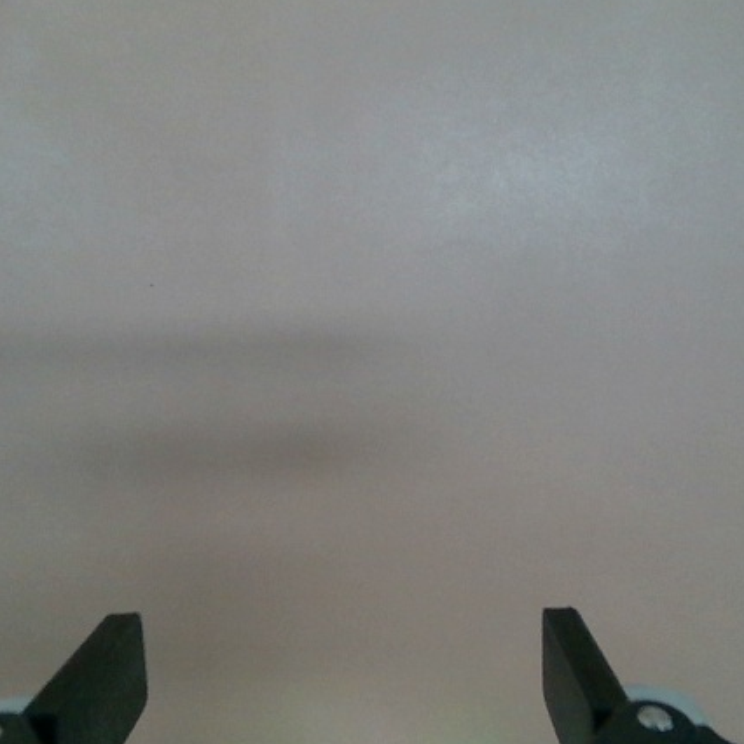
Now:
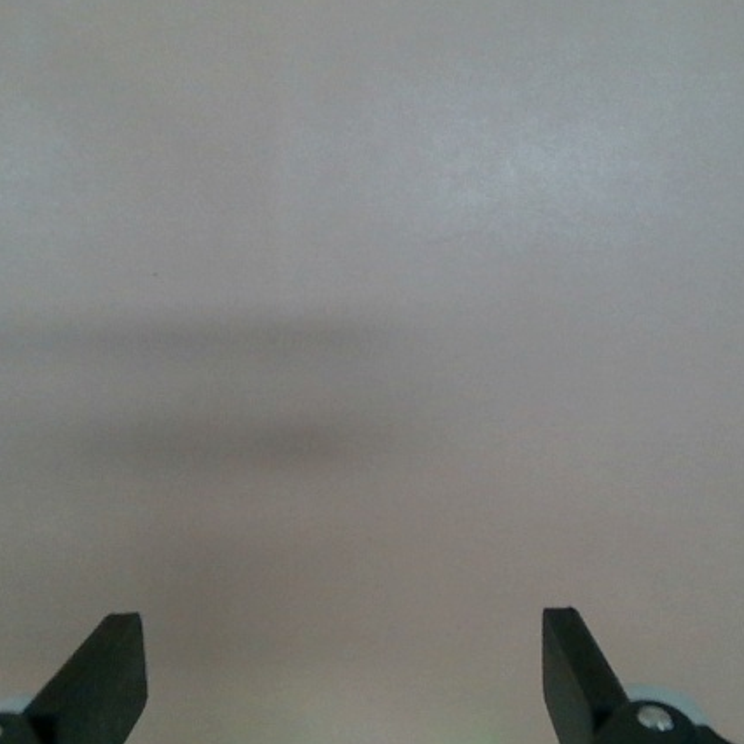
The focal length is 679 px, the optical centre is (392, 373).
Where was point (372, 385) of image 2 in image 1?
[366, 392]
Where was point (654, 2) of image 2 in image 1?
[637, 14]
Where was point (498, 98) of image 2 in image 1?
[487, 109]
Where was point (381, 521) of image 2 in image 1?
[377, 527]
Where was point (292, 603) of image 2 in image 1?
[289, 609]
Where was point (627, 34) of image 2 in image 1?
[612, 45]
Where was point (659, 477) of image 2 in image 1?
[651, 481]
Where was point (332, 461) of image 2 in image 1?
[328, 468]
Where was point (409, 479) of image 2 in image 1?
[404, 485]
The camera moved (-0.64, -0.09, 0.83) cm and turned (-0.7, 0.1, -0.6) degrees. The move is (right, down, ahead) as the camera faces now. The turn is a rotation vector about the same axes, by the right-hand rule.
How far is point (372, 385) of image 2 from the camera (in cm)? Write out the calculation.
In image 1: (366, 392)
Lens distortion: small
Without the rotation = (366, 392) rotated by (0.7, -0.1, 0.6) degrees = (365, 383)
Shift in x = 365 − 372 = -7 px, too small to triangulate
Depth ≈ 62.1 cm
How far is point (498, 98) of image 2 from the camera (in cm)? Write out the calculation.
In image 1: (487, 109)
Lens distortion: small
Without the rotation = (487, 109) rotated by (0.7, -0.1, 0.6) degrees = (489, 100)
Shift in x = 489 − 498 = -9 px, too small to triangulate
Depth ≈ 56.7 cm
